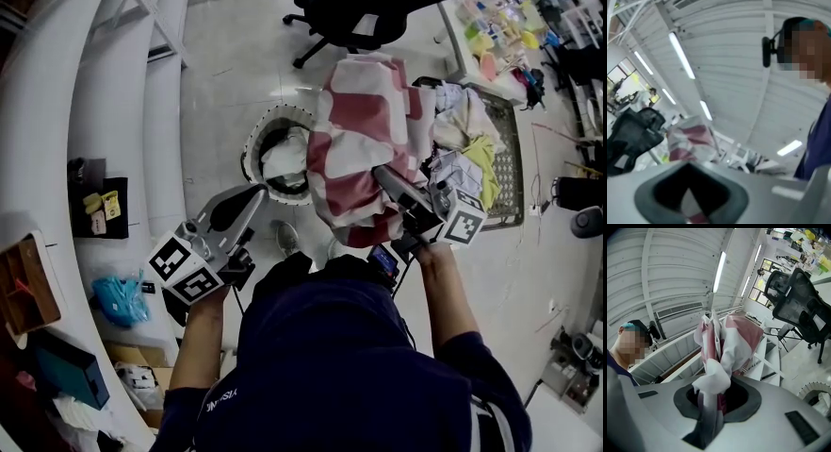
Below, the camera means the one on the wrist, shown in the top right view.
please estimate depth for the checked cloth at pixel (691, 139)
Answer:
8.4 inches
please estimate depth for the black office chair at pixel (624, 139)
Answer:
20.8 inches
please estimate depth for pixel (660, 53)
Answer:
93.9 inches
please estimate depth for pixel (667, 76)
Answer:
132.5 inches
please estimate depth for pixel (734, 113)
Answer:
129.4 inches
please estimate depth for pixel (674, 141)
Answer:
7.7 inches
